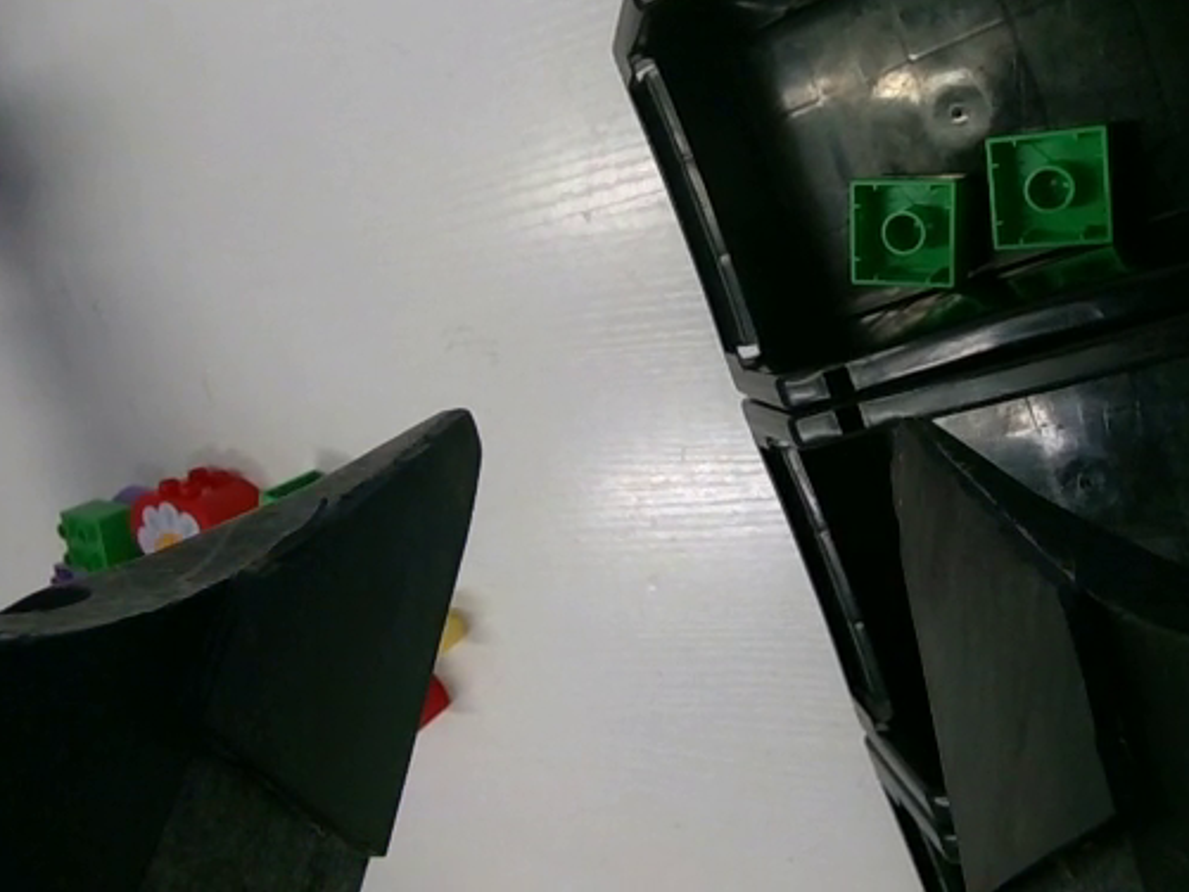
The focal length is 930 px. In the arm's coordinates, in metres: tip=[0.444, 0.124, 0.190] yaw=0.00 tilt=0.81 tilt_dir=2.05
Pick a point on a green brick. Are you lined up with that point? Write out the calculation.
Green brick: pixel (1052, 176)
Where the gripper would land if lowered straight down: (921, 300)
Offset right in the image: about 0.037 m
Offset up in the image: about 0.038 m
Image right, in the arm's axes = (cos(yaw), sin(yaw)) = (cos(0.00), sin(0.00)) = (1.000, 0.000)
Image up, in the arm's axes = (-sin(yaw), cos(yaw)) = (0.000, 1.000)
Move = offset right * image right + offset up * image up = 0.037 * (1.000, 0.000) + 0.038 * (0.000, 1.000) = (0.037, 0.038) m
Goal = tip + move = (0.444, 0.124) + (0.037, 0.038) = (0.481, 0.162) m
Length of the move = sqrt(0.037^2 + 0.038^2) = 0.053 m
Lined up (within 0.02 m)? 0.053 >= 0.02, so no
